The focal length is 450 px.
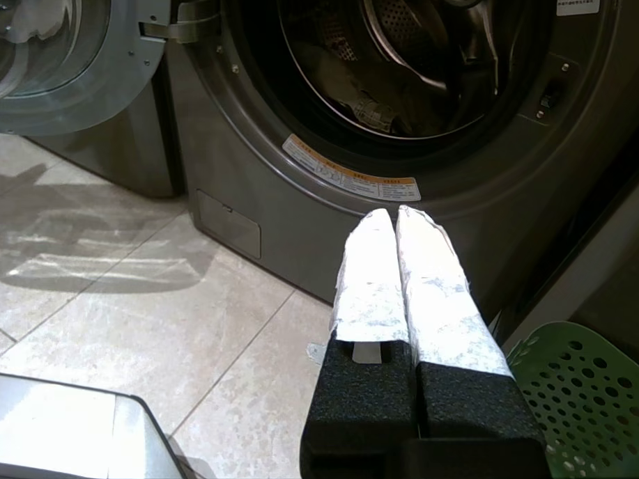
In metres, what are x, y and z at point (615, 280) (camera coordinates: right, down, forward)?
(0.376, 0.053, 0.547)

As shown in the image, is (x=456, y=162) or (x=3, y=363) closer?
(x=456, y=162)

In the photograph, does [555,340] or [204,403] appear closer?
[555,340]

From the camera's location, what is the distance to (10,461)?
0.50m

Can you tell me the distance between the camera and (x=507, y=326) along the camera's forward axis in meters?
0.74

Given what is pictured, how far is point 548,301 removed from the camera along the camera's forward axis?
64.9 cm

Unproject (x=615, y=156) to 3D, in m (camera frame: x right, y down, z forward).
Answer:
(0.340, -0.096, 0.494)

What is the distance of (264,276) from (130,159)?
380mm

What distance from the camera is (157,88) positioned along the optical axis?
87.3 centimetres

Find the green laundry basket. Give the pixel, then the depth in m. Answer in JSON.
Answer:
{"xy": [605, 412], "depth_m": 0.629}

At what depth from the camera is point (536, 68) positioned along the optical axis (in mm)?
472

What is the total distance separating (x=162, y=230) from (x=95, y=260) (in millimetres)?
145

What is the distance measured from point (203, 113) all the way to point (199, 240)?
1.132ft

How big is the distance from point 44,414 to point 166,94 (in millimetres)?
595

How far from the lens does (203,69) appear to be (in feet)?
2.33

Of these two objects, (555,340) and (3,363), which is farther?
(3,363)

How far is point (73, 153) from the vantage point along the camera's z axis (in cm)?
109.9

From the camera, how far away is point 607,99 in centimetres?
44.0
